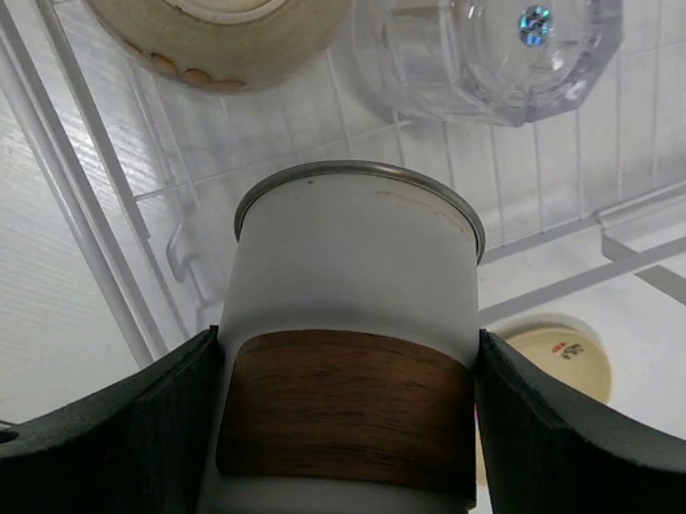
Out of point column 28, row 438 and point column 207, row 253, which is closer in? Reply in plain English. Point column 28, row 438 is closer.
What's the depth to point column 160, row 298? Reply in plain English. Approximately 315 millimeters.
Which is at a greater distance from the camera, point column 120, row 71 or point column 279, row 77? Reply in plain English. Probably point column 120, row 71.
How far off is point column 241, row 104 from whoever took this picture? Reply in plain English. 285 millimeters from the camera.
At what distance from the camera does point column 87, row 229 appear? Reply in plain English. About 291 millimeters.
